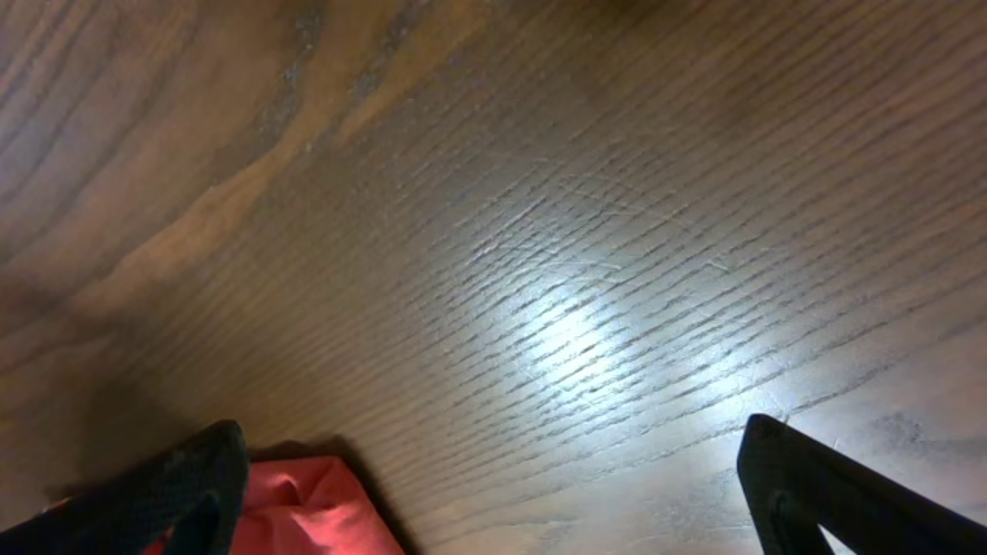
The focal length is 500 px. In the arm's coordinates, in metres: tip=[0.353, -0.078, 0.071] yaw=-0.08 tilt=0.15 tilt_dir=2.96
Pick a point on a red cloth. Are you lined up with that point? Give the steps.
Red cloth: at (310, 515)
Where the gripper would land: (527, 282)
Offset right in the picture ≈ -0.089 m
Offset up in the picture ≈ -0.109 m
Picture right, in the arm's axes = (cos(yaw), sin(yaw)) = (cos(-0.08), sin(-0.08)) = (0.997, -0.080)
Picture up, in the arm's axes = (-sin(yaw), cos(yaw)) = (0.080, 0.997)
Move = offset right × picture right + offset up × picture up = -0.089 × (0.997, -0.080) + (-0.109) × (0.080, 0.997) = (-0.097, -0.102) m
Goal = tip + move = (0.353, -0.078) + (-0.097, -0.102) = (0.256, -0.180) m
Length of the move = √((-0.097)² + (-0.102)²) = 0.141 m
Lined up (within 0.02 m)? 0.141 ≥ 0.02, so no
